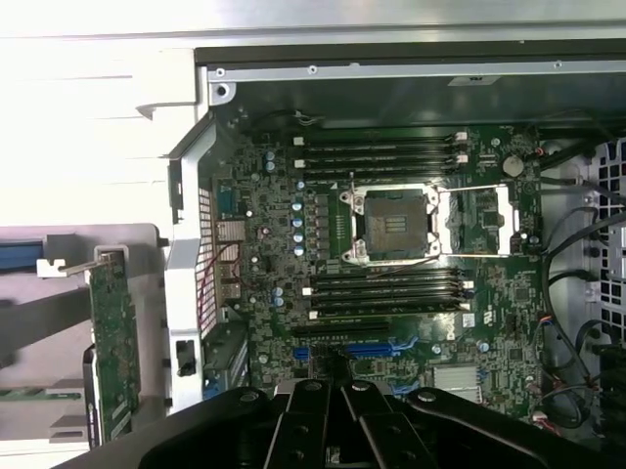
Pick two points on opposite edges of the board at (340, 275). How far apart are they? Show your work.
True size ~ 29.3 cm
Edges: (230, 278), (539, 271)
Size in pixels = sqrt((539 - 230)**2 + (278 - 271)**2) = 309 px
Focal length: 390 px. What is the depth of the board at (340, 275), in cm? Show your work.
Distance from the camera = focal length * true size / size in pixels = 390 * 29.3 / 309 = 37.0 cm
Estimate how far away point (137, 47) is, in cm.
36.2
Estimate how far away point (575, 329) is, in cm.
38.4
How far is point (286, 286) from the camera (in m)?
0.358
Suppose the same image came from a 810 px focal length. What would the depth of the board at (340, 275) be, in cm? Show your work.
Distance from the camera = focal length * true size / size in pixels = 810 * 29.3 / 309 = 76.8 cm
